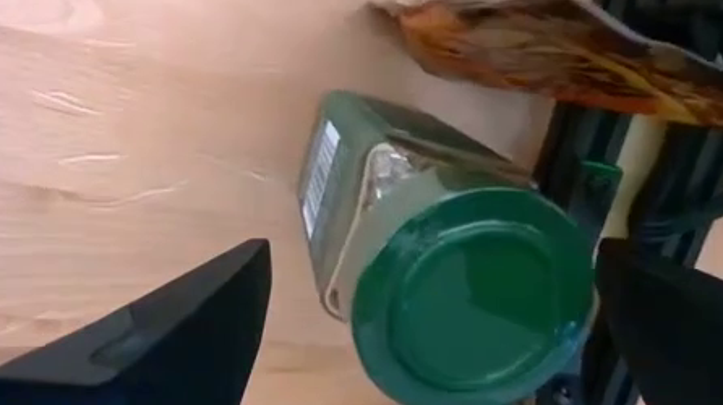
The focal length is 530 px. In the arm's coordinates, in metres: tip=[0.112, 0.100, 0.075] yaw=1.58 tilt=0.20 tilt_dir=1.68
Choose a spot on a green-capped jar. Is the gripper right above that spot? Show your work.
Green-capped jar: at (444, 269)
Going straight down, the gripper lands at: (445, 260)
Offset right in the picture ≈ -0.006 m
Offset up in the picture ≈ 0.009 m
Picture right, in the arm's axes = (cos(yaw), sin(yaw)) = (cos(1.58), sin(1.58)) = (-0.009, 1.000)
Picture up, in the arm's axes = (-sin(yaw), cos(yaw)) = (-1.000, -0.009)
Move = offset right × picture right + offset up × picture up = -0.006 × (-0.009, 1.000) + 0.009 × (-1.000, -0.009) = (-0.009, -0.006) m
Target = tip + move = (0.112, 0.100) + (-0.009, -0.006) = (0.103, 0.094) m
Distance to move = √((-0.009)² + (-0.006)²) = 0.011 m
Lined up (within 0.02 m)? 0.011 < 0.02, so yes
